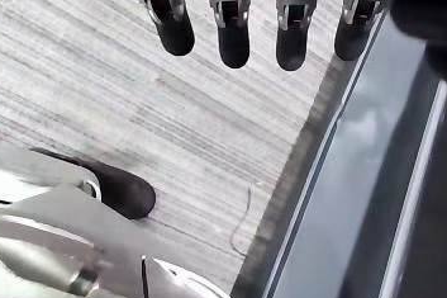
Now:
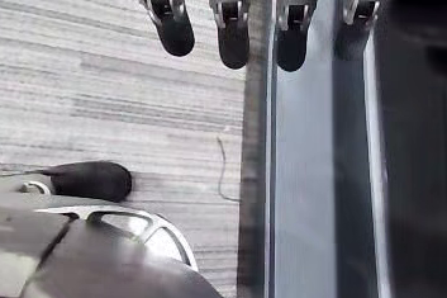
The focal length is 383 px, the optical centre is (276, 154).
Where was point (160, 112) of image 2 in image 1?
[207, 145]
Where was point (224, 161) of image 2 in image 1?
[246, 213]
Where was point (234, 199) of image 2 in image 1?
[241, 253]
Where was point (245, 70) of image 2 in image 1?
[297, 135]
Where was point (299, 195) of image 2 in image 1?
[305, 277]
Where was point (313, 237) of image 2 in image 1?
out of view
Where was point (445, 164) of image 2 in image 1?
out of view
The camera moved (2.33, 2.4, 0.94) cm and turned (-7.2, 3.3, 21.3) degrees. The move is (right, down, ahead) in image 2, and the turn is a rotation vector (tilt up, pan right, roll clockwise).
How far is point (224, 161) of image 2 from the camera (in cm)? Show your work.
Match in image 1: (246, 213)
Lens distortion: small
Corrected for the turn = (246, 213) rotated by (7.2, -3.3, -21.3) degrees = (239, 176)
Shift in x = 239 - 224 = 15 px
Pixels from centre = 239 - 276 = -37 px
Depth = (focal length · move right - pixels from centre · move ahead) / shift = (383 · 2.33 - (-37) · 0.94) / 15 = (892.39 - (-34.78)) / 15 = 927.17 / 15 = 61.8 cm
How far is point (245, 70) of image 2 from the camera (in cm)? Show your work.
Match in image 1: (297, 135)
Lens distortion: small
Corrected for the turn = (297, 135) rotated by (7.2, -3.3, -21.3) degrees = (258, 85)
Shift in y = 85 - 70 = 15 px
Pixels from centre = 85 - 154 = -69 px
Depth = (focal length · move down - pixels from centre · move ahead) / shift = (383 · 2.4 - (-69) · 0.94) / 15 = (919.2 - (-64.86)) / 15 = 984.06 / 15 = 65.6 cm
